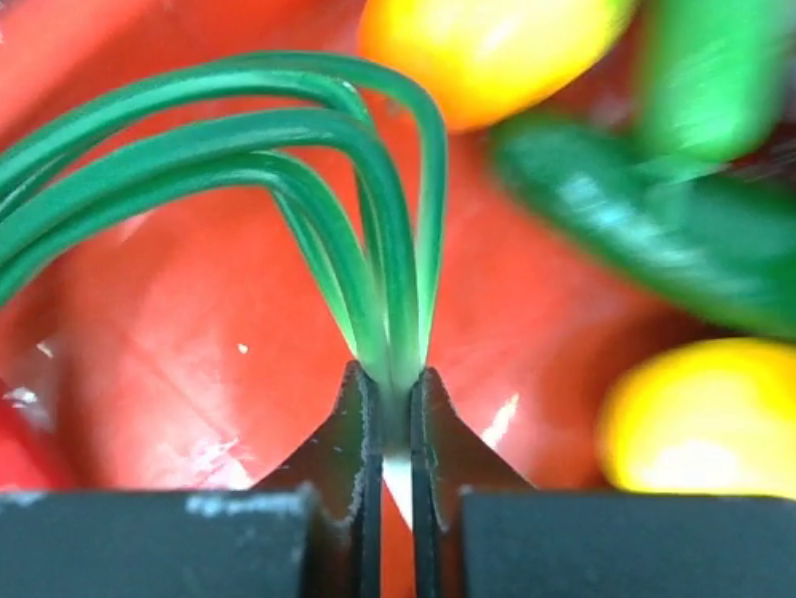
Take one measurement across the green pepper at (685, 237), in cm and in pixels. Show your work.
Actual span ~ 3.8 cm
Edge pixels: (666, 298), (705, 175)
Apparent span = sqrt((705 - 666)**2 + (298 - 175)**2) = 129 px
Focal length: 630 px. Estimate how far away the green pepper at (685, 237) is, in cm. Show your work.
Depth = focal length * actual span / apparent span = 630 * 3.8 / 129 = 18.6 cm
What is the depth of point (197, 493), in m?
0.035
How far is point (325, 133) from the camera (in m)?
0.129
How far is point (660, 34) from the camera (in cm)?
16.9
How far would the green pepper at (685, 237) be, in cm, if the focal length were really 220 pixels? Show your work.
Depth = focal length * actual span / apparent span = 220 * 3.8 / 129 = 6.5 cm
